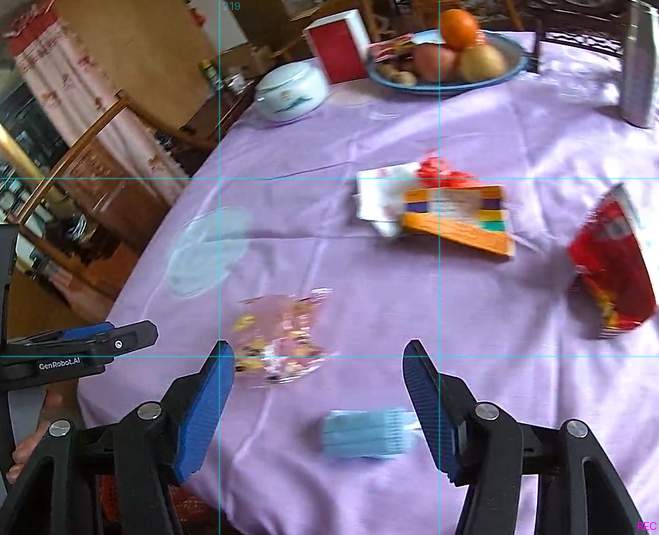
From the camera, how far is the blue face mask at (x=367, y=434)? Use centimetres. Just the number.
20

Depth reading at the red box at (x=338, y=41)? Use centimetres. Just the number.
54

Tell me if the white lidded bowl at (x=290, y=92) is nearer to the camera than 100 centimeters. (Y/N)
Y.

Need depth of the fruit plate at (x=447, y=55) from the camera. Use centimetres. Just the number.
44

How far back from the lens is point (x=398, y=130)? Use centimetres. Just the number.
43

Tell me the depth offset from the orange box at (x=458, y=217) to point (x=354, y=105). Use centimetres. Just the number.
23

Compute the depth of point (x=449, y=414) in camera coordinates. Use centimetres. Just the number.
7

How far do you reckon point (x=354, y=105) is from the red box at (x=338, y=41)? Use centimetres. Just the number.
16

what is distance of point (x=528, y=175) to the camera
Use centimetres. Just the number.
31

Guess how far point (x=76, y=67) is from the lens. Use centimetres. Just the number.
115

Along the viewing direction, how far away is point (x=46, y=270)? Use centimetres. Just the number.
298

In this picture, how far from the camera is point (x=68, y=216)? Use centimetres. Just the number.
284

